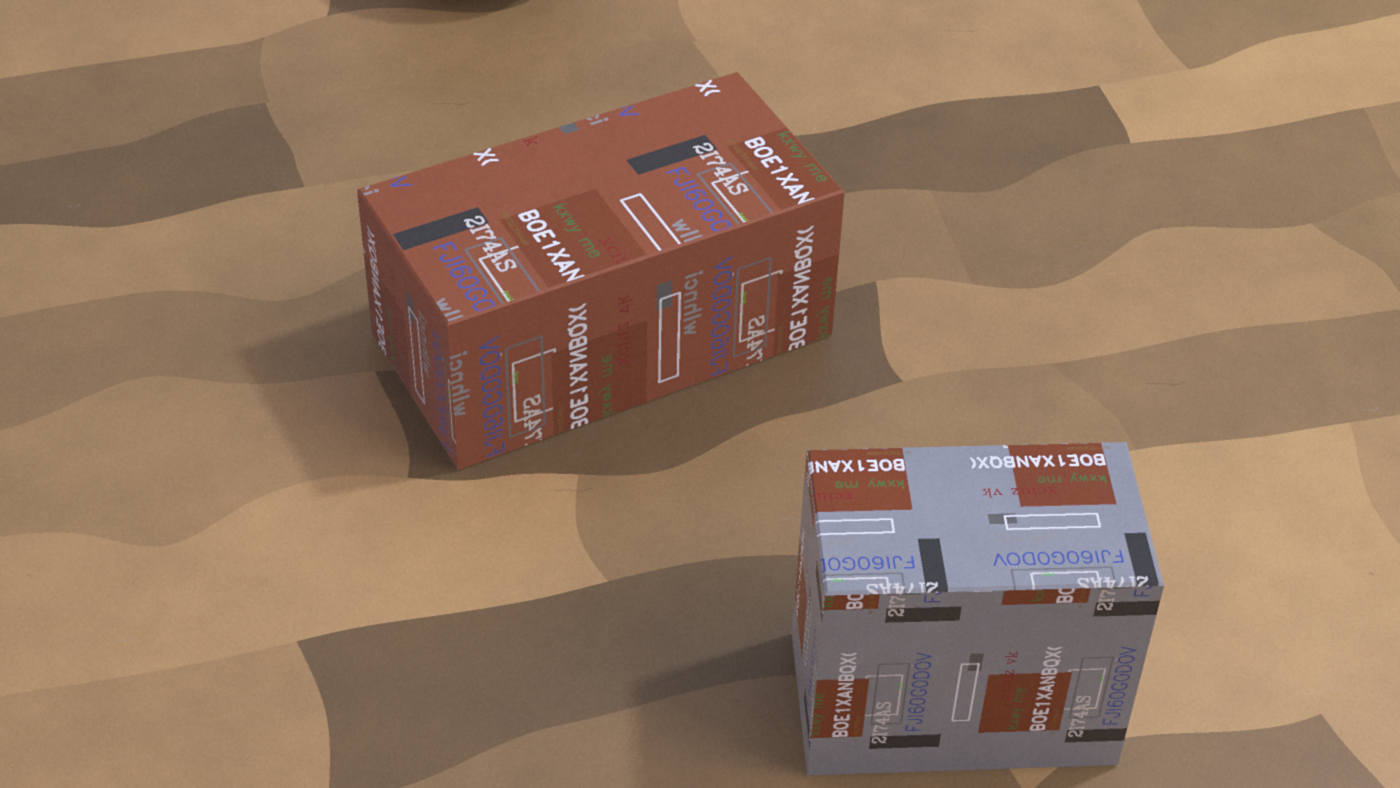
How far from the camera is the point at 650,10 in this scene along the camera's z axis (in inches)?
35.66

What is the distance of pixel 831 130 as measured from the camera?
0.855 m

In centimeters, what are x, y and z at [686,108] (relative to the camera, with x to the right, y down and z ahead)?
(-0.4, -9.4, 75.8)

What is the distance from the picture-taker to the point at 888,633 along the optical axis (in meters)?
0.604

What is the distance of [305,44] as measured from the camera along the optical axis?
88.4cm

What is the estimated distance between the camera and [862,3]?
2.994 feet

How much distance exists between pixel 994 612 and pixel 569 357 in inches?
7.08

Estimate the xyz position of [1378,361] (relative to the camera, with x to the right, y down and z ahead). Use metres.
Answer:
(0.228, -0.011, 0.774)

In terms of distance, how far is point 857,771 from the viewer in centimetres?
64.7

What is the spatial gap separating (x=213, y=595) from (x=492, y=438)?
100 millimetres

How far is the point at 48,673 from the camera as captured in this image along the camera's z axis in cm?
66.7

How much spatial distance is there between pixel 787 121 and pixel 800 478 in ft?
0.597

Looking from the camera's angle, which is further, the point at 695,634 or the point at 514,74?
the point at 514,74

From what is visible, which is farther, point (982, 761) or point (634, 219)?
point (634, 219)

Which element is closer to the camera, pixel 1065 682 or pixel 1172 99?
pixel 1065 682

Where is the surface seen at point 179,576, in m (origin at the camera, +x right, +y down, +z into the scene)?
(-0.157, 0.055, 0.694)

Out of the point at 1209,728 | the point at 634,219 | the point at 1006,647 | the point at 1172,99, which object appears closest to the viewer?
the point at 1006,647

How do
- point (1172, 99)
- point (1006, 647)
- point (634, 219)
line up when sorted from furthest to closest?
1. point (1172, 99)
2. point (634, 219)
3. point (1006, 647)

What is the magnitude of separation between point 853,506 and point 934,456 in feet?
0.098

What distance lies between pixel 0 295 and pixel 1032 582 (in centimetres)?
38.1

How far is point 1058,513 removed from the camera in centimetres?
61.3

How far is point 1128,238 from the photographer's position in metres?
0.815

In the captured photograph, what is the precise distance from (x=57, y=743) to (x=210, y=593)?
0.066 metres
